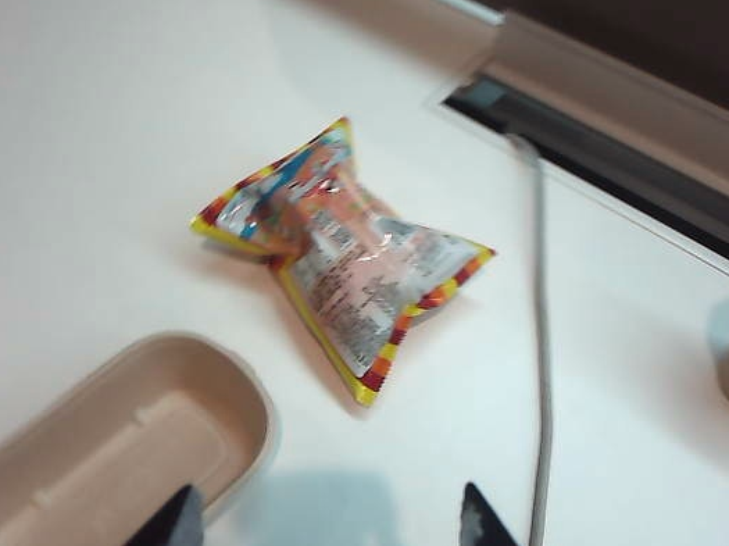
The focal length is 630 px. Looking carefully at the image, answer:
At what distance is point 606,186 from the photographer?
21.51 inches

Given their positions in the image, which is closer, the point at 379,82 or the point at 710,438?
the point at 710,438

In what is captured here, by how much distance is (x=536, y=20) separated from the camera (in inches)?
24.37

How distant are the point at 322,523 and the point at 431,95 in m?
0.405

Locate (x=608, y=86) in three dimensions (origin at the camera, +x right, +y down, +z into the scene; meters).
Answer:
(0.227, -0.173, 0.573)

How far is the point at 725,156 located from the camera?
540 mm

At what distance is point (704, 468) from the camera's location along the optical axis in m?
0.408

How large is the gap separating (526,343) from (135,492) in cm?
27.6

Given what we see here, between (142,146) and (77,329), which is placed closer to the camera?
(77,329)

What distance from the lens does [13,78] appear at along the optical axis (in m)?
0.614

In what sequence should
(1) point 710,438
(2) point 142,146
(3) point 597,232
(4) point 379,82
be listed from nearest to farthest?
(1) point 710,438, (3) point 597,232, (2) point 142,146, (4) point 379,82

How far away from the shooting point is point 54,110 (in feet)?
1.933

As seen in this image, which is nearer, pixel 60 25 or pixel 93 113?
pixel 93 113

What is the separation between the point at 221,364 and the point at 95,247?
17.3 cm

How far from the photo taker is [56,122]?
579mm

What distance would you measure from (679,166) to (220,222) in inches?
16.11

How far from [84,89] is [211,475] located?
40.2cm

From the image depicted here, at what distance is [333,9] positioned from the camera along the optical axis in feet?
2.267

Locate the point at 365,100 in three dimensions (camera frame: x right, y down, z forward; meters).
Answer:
(0.001, -0.167, 0.606)

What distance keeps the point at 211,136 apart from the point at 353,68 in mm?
162

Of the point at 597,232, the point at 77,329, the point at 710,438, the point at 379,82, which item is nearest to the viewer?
the point at 710,438

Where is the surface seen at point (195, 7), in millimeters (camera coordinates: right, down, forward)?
(-183, -288, 687)

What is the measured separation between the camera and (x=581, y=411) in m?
0.427
